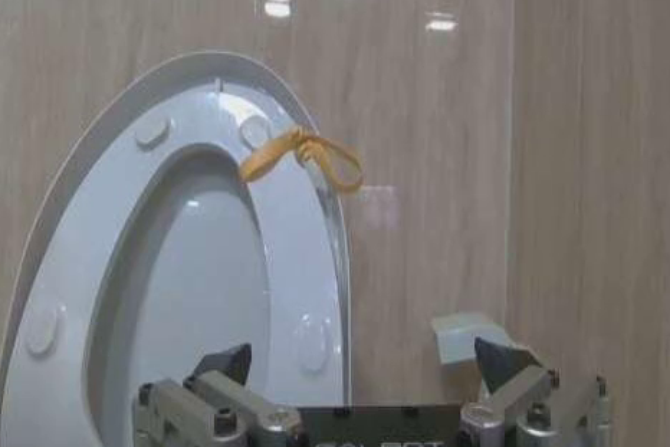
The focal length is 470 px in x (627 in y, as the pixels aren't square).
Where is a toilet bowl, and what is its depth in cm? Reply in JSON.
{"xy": [163, 260], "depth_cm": 57.9}
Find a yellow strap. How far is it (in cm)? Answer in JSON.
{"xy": [309, 145], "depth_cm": 55.1}
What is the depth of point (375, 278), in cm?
67.2
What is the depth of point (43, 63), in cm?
72.5
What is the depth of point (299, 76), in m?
0.711
